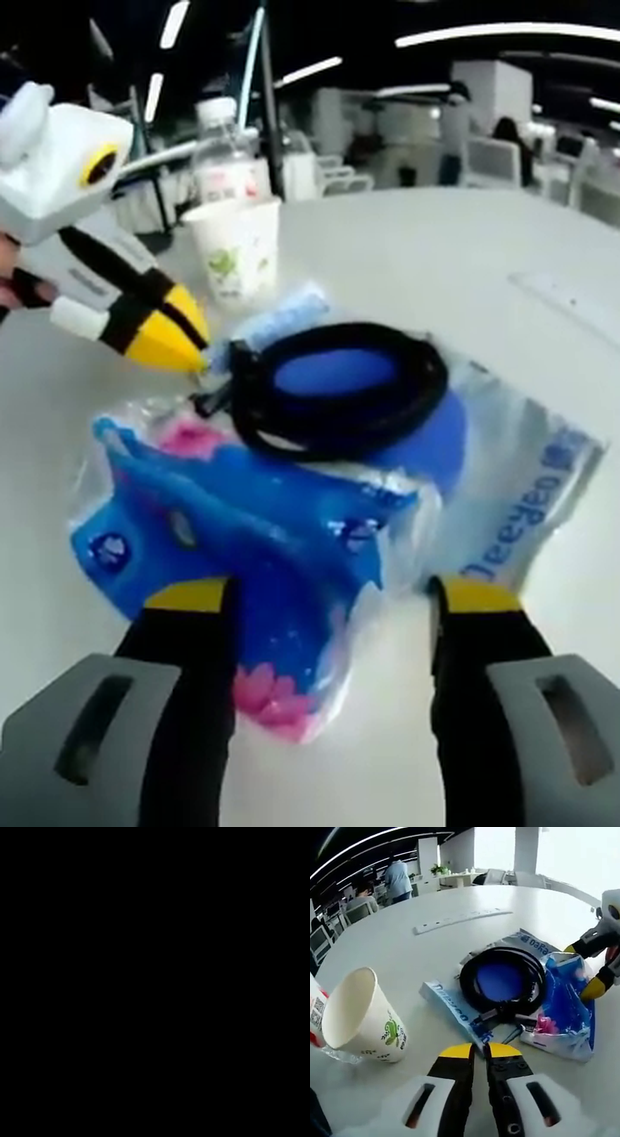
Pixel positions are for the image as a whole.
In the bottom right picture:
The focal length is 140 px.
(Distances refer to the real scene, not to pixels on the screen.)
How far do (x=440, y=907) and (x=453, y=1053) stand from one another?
0.479m

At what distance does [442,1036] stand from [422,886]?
117.45 inches

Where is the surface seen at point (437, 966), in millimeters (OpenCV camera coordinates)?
(-44, -25, 213)

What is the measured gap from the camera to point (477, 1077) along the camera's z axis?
105 millimetres

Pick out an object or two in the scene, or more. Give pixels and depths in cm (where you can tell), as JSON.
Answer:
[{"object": "long white power strip", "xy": [462, 920], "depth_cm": 32.8}, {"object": "flat blue-and-white packet", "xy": [454, 1011], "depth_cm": 14.4}, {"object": "crumpled blue tissue pack", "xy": [566, 1004], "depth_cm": 12.4}, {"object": "black cable coil", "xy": [502, 979]}, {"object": "round white table", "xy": [416, 956], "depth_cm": 23.7}, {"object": "paper cup", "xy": [359, 1021]}]

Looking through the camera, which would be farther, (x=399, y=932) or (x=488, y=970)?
(x=399, y=932)

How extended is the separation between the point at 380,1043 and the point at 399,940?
270 millimetres

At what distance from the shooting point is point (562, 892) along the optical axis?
1.430m

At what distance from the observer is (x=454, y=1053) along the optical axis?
8.9 centimetres

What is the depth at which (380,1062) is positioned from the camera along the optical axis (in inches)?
4.51

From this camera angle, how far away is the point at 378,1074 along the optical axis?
104mm

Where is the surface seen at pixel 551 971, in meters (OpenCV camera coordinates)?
(0.117, -0.015, 0.159)

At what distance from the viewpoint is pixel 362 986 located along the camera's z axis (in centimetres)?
10.3

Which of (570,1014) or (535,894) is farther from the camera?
(535,894)

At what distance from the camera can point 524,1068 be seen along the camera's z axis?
63 millimetres

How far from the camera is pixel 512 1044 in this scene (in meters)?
0.123

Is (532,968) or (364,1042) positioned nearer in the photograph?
(364,1042)

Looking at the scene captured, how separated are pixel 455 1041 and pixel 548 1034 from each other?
96 millimetres
